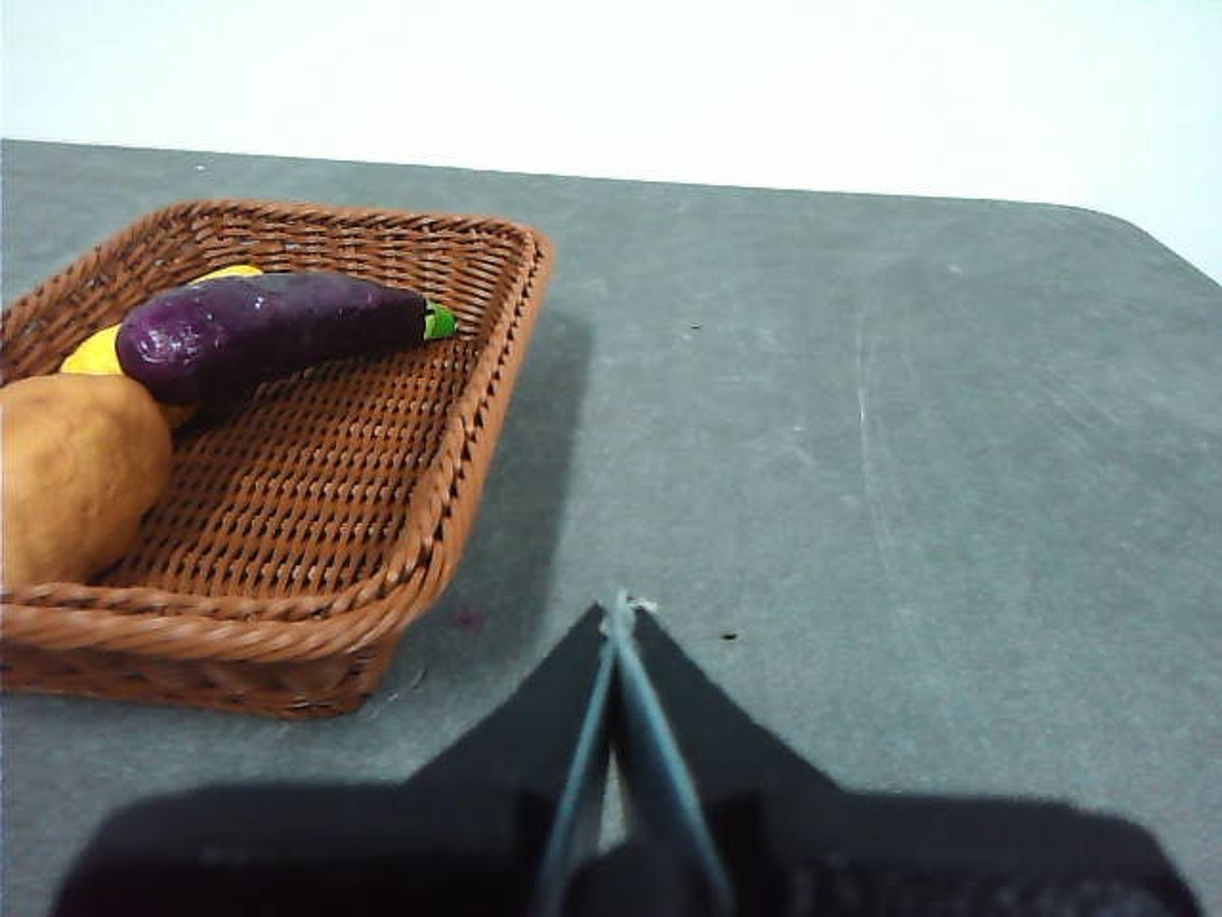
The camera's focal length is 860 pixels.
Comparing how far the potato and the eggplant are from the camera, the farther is the eggplant.
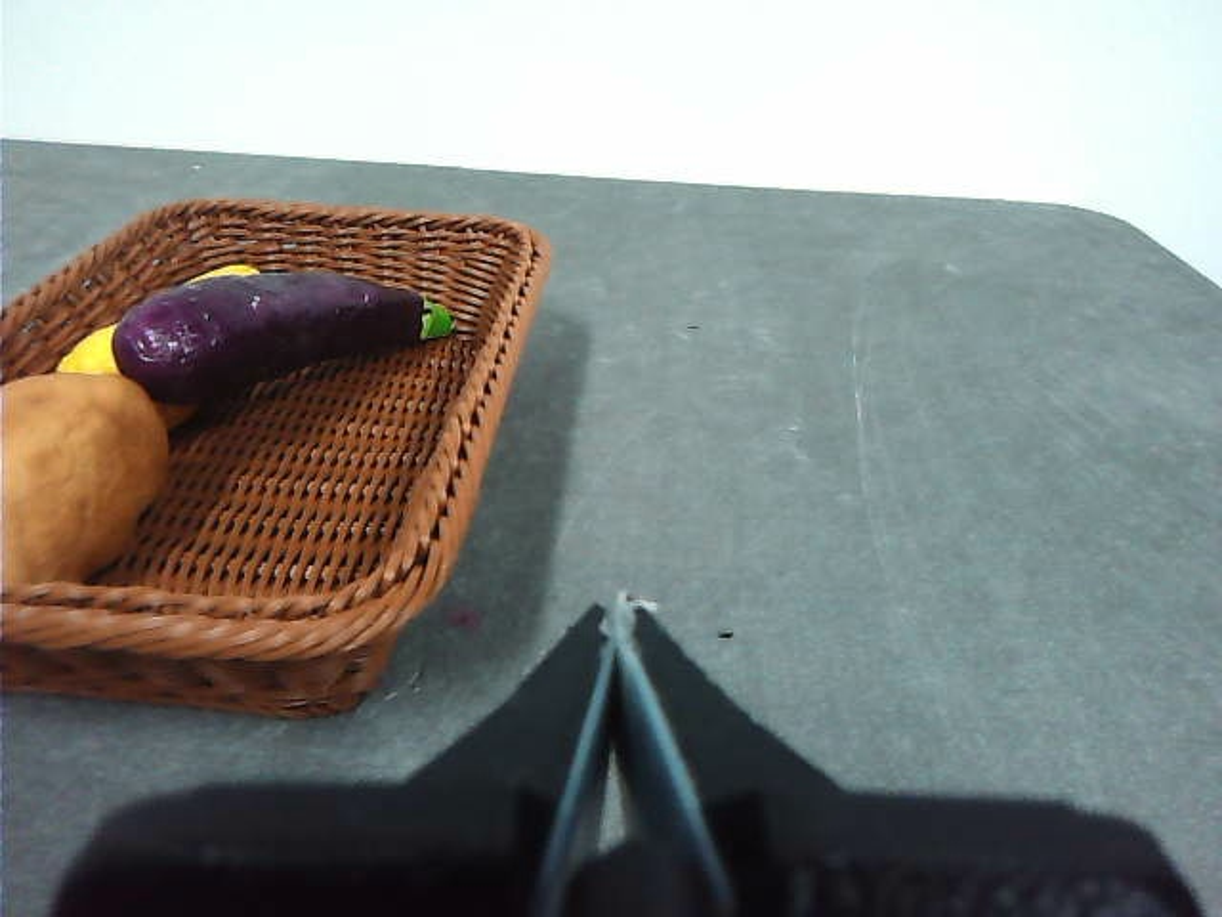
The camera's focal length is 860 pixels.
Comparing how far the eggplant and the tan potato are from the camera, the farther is the eggplant.
